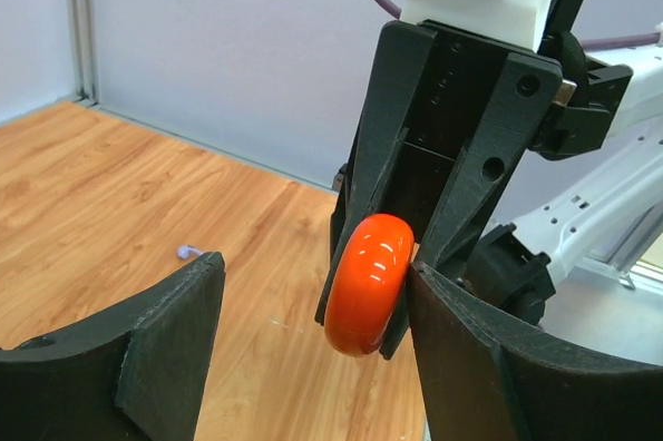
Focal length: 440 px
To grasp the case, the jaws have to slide right.
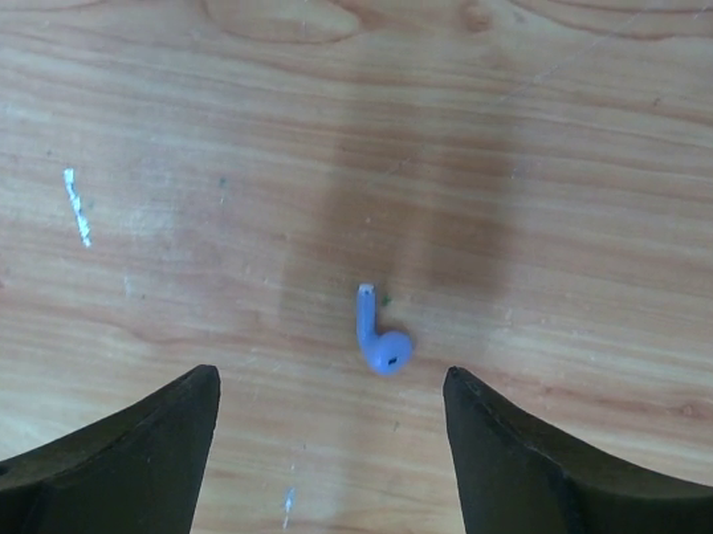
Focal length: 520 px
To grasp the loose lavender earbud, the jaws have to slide right.
